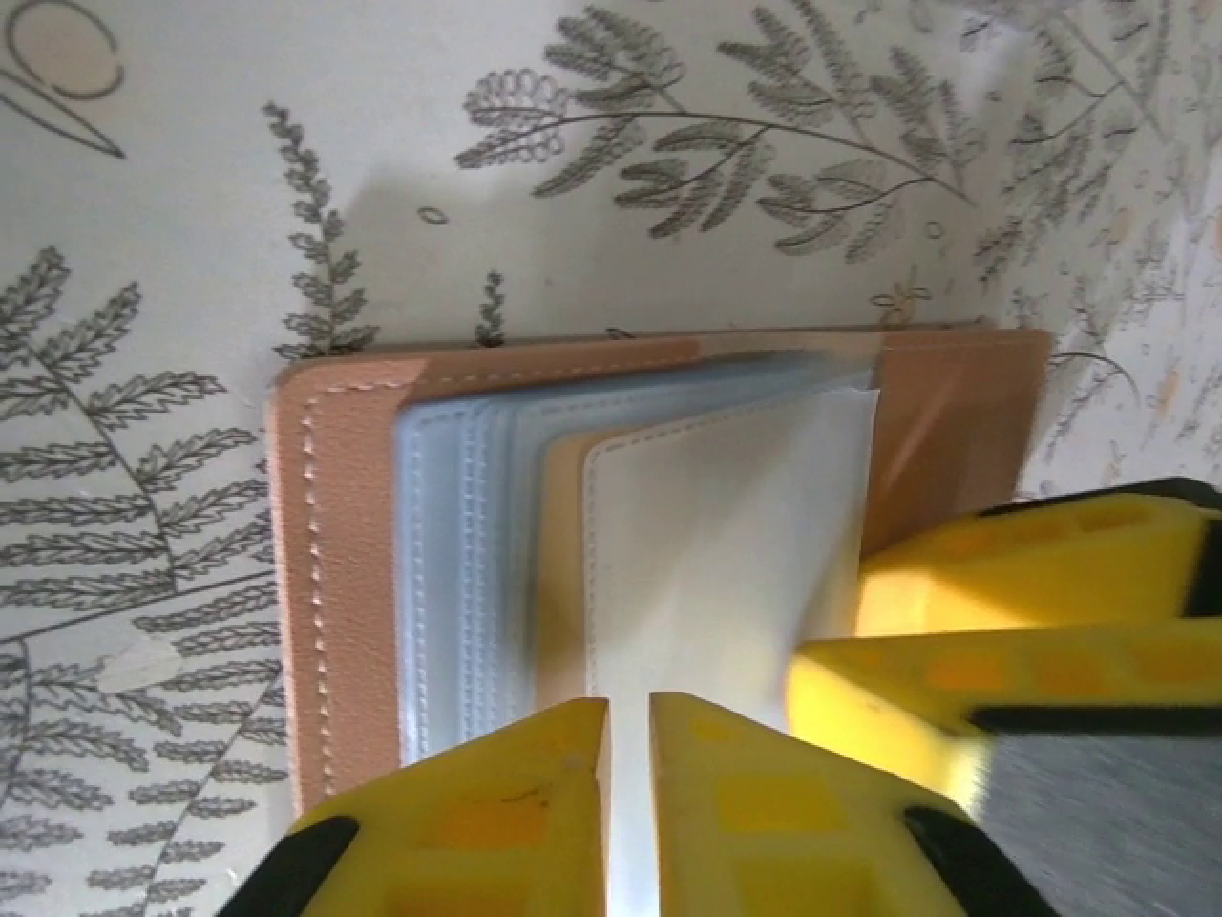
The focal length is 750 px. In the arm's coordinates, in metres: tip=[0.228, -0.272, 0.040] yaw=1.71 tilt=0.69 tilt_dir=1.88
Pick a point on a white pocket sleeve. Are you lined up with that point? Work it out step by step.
White pocket sleeve: pixel (726, 556)
Going straight down, the gripper lands at: (581, 692)
Error right in the picture ≈ 0.028 m
Error up in the picture ≈ 0.012 m
Picture right, in the arm's axes = (cos(yaw), sin(yaw)) = (cos(1.71), sin(1.71)) = (-0.139, 0.990)
Picture up, in the arm's axes = (-sin(yaw), cos(yaw)) = (-0.990, -0.139)
Move = error right * picture right + error up * picture up = 0.028 * (-0.139, 0.990) + 0.012 * (-0.990, -0.139) = (-0.016, 0.026) m
New position = tip + move = (0.228, -0.272) + (-0.016, 0.026) = (0.212, -0.246) m
Length of the move = sqrt((-0.016)^2 + 0.026^2) = 0.031 m
Lined up (within 0.02 m)? 0.031 >= 0.02, so no
